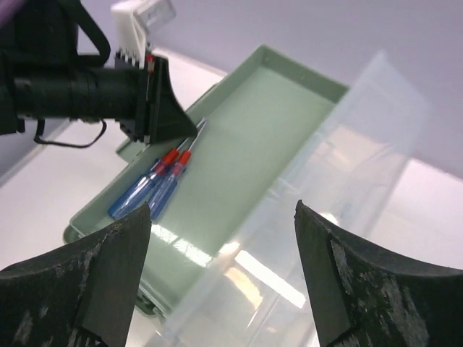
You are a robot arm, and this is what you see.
<question>from the fingertips, is the small screwdriver @ (134, 195) under 0.5 meters away
Write 1 for yes and 0 for no.</question>
<answer>1</answer>
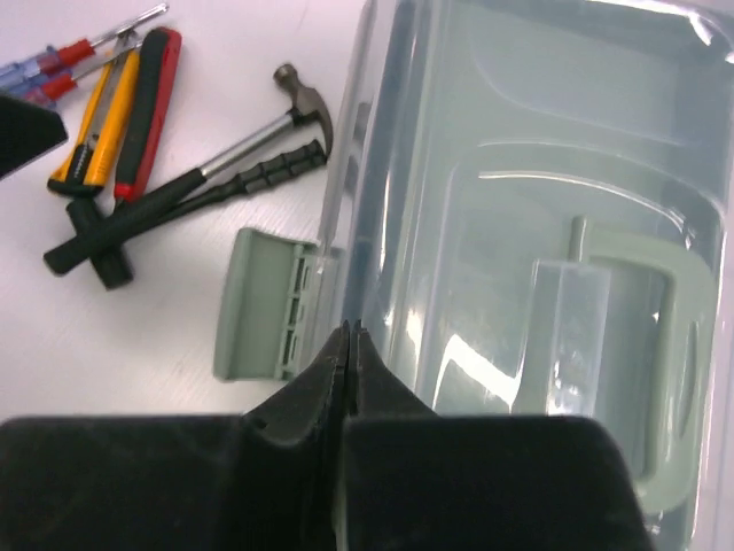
<question>from the fingertips, is the handle @ (162, 45) under 0.1 meters away
Write 1 for yes and 0 for no.</question>
<answer>0</answer>
